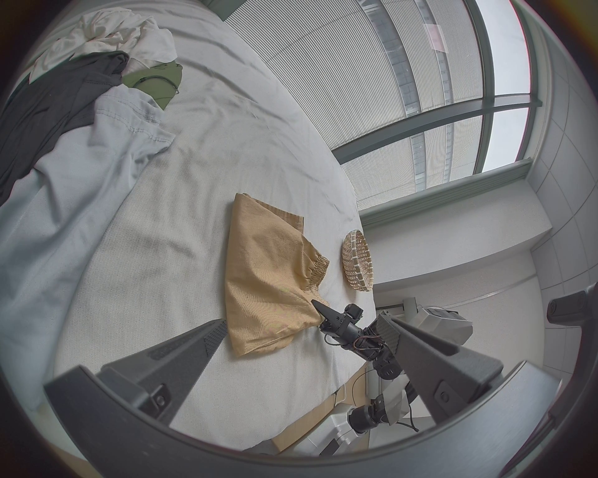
Q: what is distance of point x=277, y=157 to the camera
A: 42.6 cm
Q: Which is at a greater distance from the camera, point x=445, y=218 or point x=429, y=349?
A: point x=445, y=218
Q: Camera-wise, point x=348, y=187 or point x=161, y=156, which is closer?
A: point x=161, y=156
